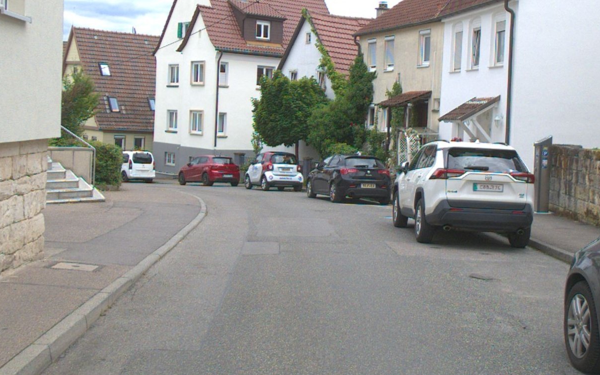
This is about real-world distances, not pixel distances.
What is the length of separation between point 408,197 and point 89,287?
8.12 metres

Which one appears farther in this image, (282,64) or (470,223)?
(282,64)

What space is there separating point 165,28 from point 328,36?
16628 mm

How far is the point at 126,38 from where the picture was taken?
61.0m

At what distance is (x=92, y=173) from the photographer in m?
21.7

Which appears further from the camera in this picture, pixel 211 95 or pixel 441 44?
pixel 211 95

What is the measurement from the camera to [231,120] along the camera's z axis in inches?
1895

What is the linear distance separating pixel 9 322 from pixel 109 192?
1521 cm

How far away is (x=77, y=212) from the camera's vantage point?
1573cm

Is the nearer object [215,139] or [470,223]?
[470,223]

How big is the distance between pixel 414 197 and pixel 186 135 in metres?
36.9

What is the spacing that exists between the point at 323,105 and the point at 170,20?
738 inches

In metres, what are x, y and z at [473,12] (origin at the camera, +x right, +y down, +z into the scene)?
(5.64, -5.42, 25.75)

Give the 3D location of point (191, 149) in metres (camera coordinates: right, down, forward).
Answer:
(-6.63, -2.23, 49.38)

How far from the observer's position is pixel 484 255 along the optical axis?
39.1 ft

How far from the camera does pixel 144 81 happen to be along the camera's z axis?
196 feet

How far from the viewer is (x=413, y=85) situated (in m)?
30.9

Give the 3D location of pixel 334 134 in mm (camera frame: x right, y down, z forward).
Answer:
(1493, -2181, 34725)

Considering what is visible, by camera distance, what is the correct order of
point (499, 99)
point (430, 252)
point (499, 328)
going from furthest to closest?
1. point (499, 99)
2. point (430, 252)
3. point (499, 328)

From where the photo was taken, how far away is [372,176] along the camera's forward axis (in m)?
23.7

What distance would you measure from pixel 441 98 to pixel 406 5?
7.32 metres

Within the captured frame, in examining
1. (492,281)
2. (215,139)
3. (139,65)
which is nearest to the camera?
(492,281)

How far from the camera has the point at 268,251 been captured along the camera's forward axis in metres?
11.6
